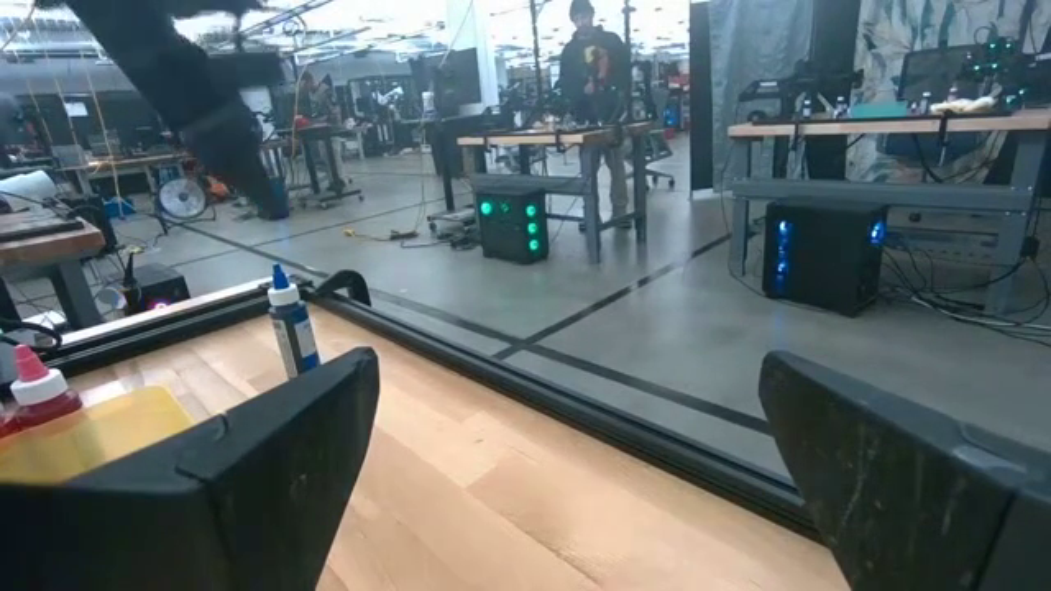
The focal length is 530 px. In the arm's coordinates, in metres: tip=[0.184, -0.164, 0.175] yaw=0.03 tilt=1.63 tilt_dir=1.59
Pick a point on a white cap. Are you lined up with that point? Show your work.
White cap: at (38, 391)
Spot straight below the gripper: below the image
Offset right in the image: about -0.361 m
Offset up in the image: about 0.235 m
Image right, in the arm's axes = (cos(yaw), sin(yaw)) = (cos(0.03), sin(0.03)) = (1.000, 0.030)
Image up, in the arm's axes = (-sin(yaw), cos(yaw)) = (-0.030, 1.000)
Move = offset right * image right + offset up * image up = -0.361 * (1.000, 0.030) + 0.235 * (-0.030, 1.000) = (-0.368, 0.224) m
Goal = tip + move = (0.184, -0.164) + (-0.368, 0.224) = (-0.184, 0.060) m
Distance to move = sqrt((-0.368)^2 + 0.224^2) = 0.431 m
Lined up (within 0.02 m)? 0.431 >= 0.02, so no
